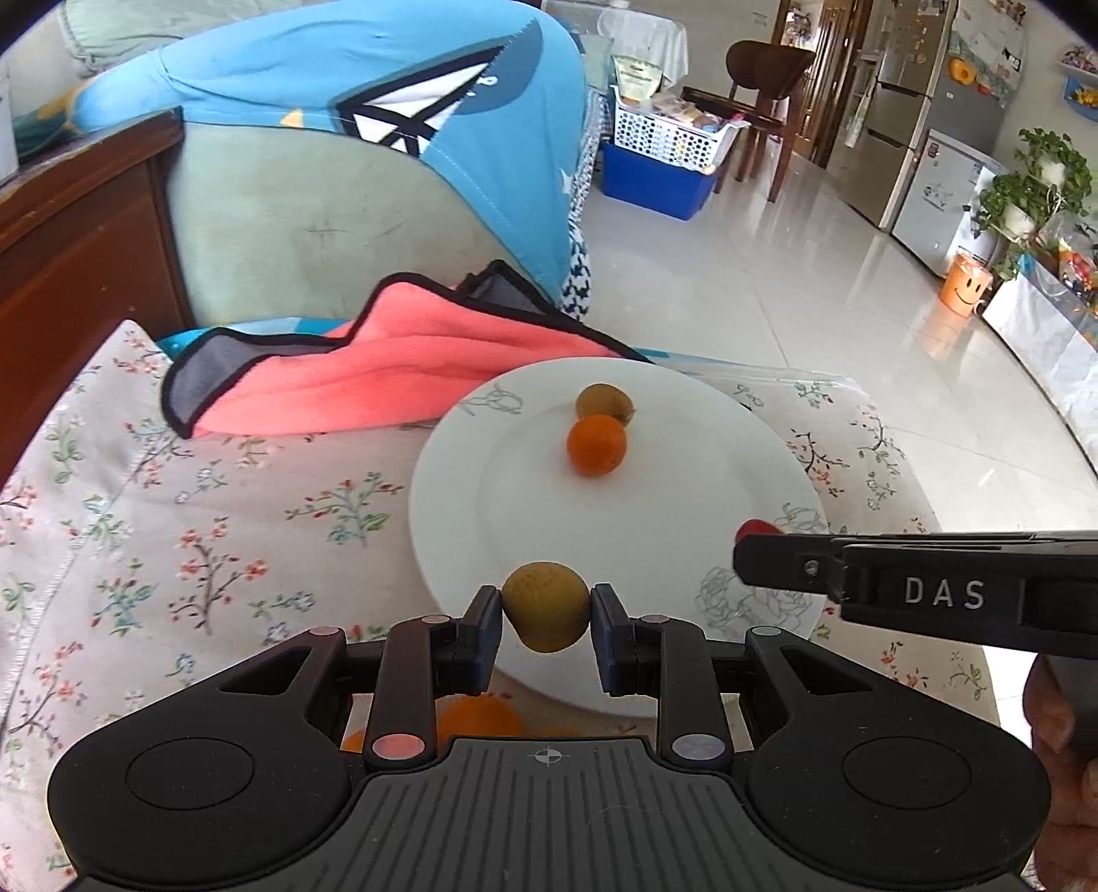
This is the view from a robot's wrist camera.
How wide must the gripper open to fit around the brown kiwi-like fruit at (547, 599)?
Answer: 2.4 centimetres
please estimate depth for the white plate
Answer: 23.7 centimetres
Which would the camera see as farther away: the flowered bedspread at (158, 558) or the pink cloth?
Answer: the pink cloth
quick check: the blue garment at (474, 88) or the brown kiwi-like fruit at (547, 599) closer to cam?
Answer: the brown kiwi-like fruit
